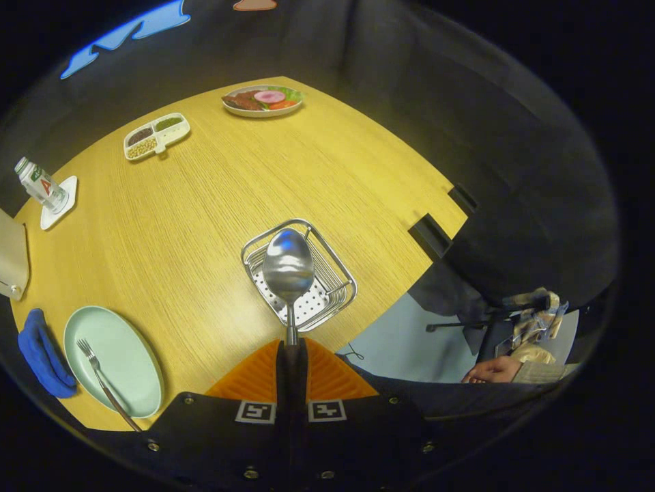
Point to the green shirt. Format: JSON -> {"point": null}
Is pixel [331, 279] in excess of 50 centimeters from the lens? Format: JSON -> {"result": false}
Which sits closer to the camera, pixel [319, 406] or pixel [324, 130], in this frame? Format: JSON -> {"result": "pixel [319, 406]"}
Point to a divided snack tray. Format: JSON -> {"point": [156, 136]}
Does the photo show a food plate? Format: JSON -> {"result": true}
